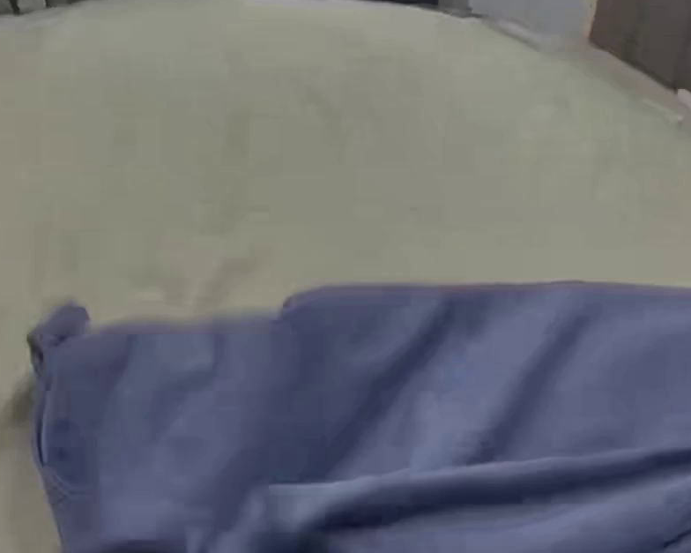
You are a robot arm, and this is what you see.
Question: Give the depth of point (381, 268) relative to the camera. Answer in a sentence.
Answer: Point (381, 268) appears at a camera distance of 0.27 metres.

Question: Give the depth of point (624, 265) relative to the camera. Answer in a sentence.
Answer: Point (624, 265) appears at a camera distance of 0.33 metres.

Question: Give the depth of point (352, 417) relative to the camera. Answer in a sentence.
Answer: Point (352, 417) appears at a camera distance of 0.17 metres.

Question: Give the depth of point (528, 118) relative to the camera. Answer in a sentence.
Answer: Point (528, 118) appears at a camera distance of 0.53 metres.

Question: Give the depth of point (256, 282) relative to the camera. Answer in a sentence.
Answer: Point (256, 282) appears at a camera distance of 0.24 metres.

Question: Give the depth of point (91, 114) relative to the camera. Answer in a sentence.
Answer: Point (91, 114) appears at a camera distance of 0.38 metres.

